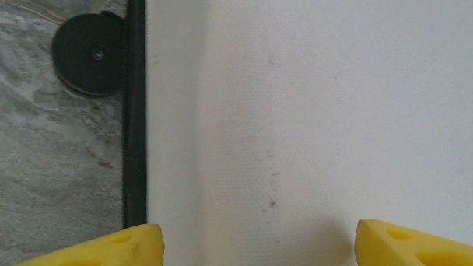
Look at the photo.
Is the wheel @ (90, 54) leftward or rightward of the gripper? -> It's left for the wheel @ (90, 54).
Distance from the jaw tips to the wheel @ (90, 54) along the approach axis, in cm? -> 14.5 centimetres forward.
